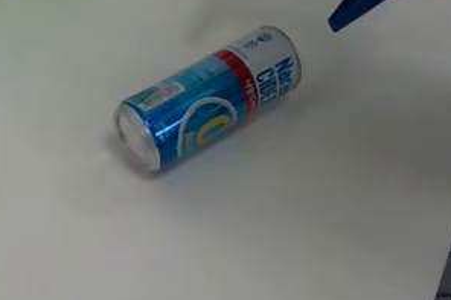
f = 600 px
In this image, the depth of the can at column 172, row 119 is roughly 392 mm.
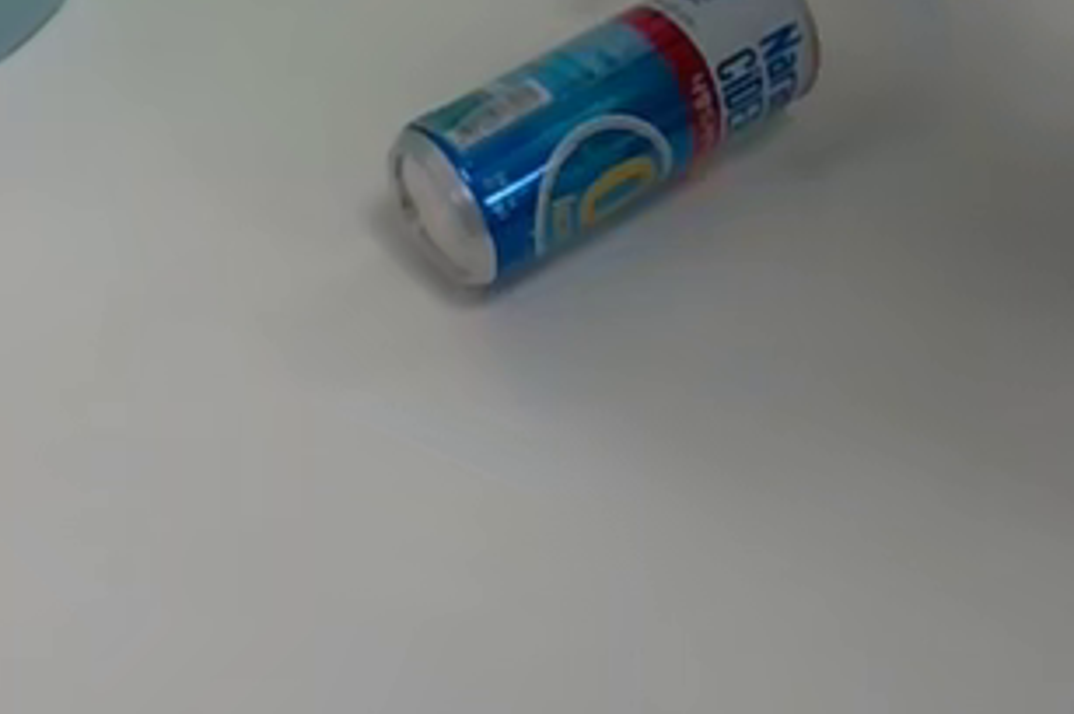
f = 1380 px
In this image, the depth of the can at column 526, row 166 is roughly 392 mm.
